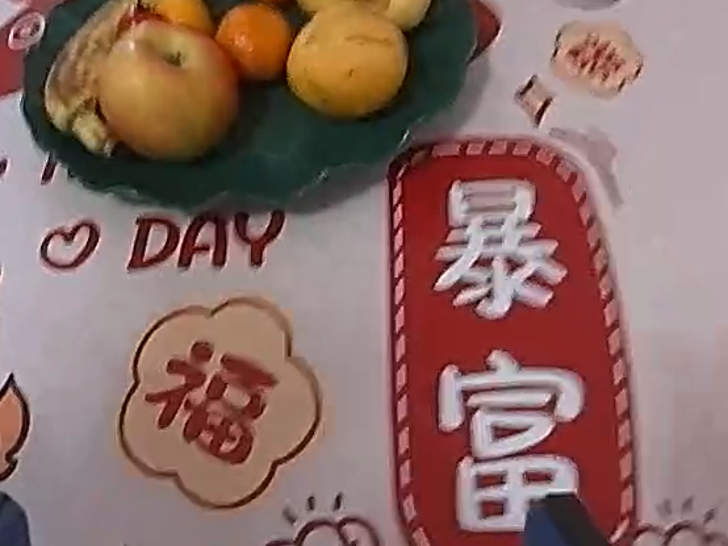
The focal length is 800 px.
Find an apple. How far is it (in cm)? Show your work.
Position in the image: (166, 80)
Endpoints: (102, 68), (235, 117)
Apparent size = sqrt((235 - 102)^2 + (117 - 68)^2) = 142 px
Real size: about 6.5 cm
Depth = focal length * real size / apparent size = 800 * 6.5 / 142 = 36.6 cm
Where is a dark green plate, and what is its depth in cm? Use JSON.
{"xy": [283, 151], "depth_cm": 37.6}
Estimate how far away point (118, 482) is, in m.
0.299
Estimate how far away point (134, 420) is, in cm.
31.3
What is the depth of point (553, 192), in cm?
34.5
